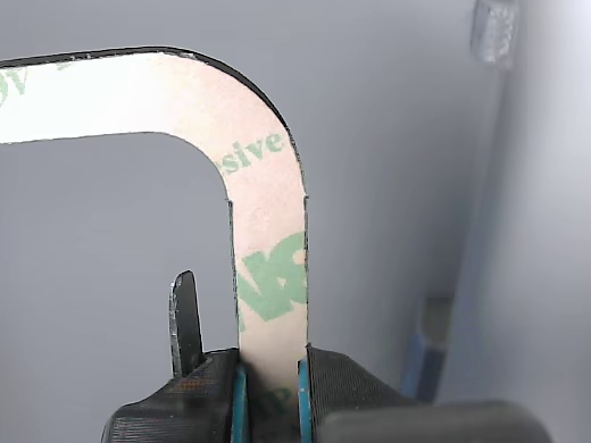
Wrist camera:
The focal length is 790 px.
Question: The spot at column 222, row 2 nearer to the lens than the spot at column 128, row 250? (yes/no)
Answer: Yes

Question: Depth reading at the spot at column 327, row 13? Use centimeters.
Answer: 16.7

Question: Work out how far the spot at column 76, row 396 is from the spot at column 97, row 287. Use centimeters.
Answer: 4.6

